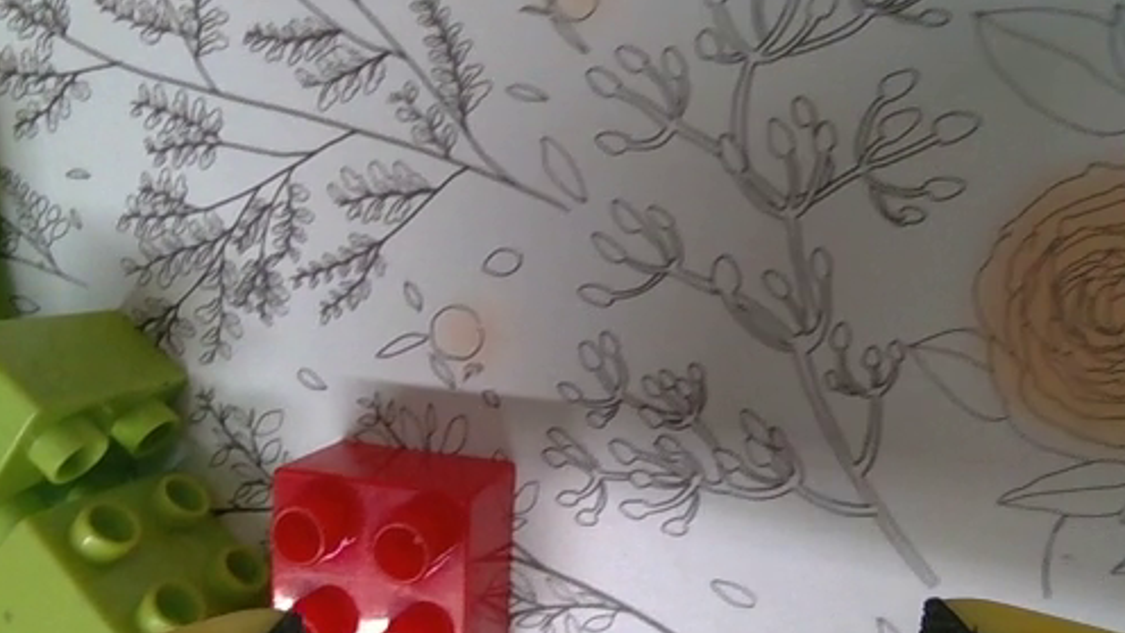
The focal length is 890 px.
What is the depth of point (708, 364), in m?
0.133
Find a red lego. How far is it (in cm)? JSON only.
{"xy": [386, 536], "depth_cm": 12.6}
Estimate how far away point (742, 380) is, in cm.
13.1
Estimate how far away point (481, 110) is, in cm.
13.8
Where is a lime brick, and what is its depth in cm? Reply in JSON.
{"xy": [35, 404], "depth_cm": 12.7}
